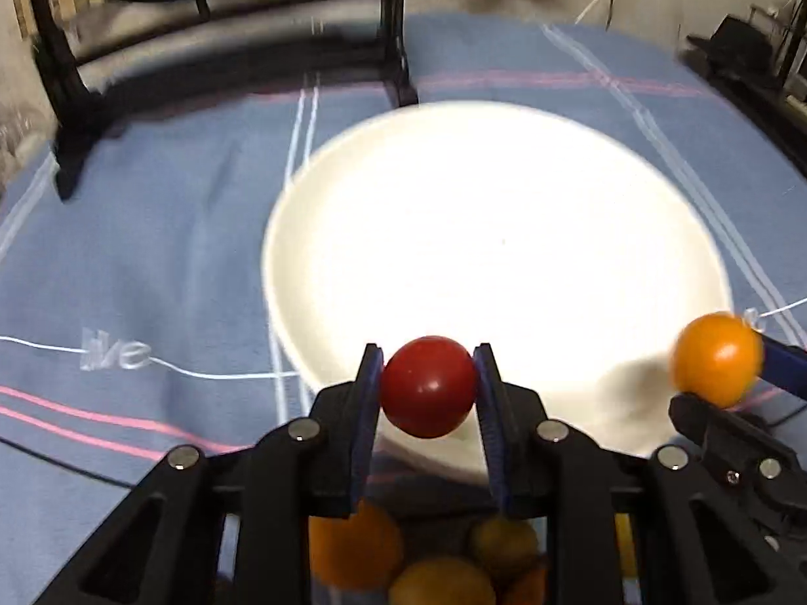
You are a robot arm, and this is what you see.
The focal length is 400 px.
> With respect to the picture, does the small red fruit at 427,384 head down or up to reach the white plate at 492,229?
Up.
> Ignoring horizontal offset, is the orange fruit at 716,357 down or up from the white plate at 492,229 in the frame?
Down.
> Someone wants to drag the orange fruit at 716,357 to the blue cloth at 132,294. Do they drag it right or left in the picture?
Left.
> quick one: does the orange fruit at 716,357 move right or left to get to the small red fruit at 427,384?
Left.
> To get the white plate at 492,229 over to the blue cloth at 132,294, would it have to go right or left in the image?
Left.
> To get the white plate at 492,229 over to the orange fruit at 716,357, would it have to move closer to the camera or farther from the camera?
Closer.
